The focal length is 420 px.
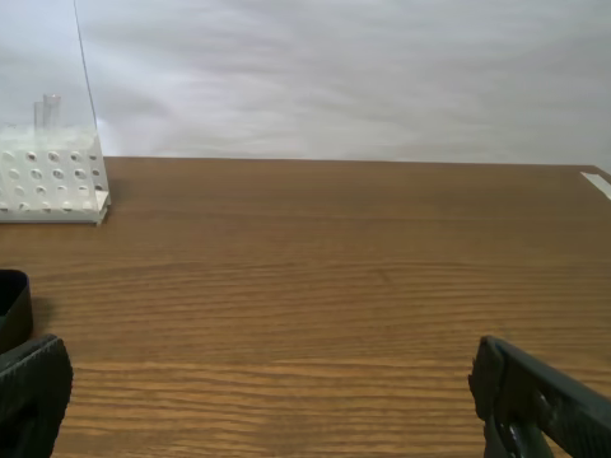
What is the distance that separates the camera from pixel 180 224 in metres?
0.46

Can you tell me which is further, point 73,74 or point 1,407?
point 73,74

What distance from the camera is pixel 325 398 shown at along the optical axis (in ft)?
0.94

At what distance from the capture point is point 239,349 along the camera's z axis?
31.7 cm

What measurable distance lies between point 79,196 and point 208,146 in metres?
0.22

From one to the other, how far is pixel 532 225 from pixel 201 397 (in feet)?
1.43

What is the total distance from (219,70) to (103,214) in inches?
9.77

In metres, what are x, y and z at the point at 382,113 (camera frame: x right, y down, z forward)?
(0.109, -0.166, 0.615)

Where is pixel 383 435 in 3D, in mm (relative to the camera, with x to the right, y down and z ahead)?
(50, 133, 271)

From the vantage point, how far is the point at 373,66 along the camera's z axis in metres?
0.58

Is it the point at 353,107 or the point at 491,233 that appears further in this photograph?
the point at 353,107

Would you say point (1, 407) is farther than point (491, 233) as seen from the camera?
No

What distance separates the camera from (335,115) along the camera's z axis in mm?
608

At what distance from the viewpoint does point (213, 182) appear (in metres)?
0.55

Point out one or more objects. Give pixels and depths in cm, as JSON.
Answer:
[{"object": "white backdrop", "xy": [374, 76], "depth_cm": 58.4}, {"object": "white perforated rack", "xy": [5, 185], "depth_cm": 41.1}, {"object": "wooden table", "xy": [348, 266], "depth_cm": 42.1}]

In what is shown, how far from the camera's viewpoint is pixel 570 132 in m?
0.67

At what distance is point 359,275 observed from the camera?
411mm

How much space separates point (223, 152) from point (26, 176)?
27.4cm
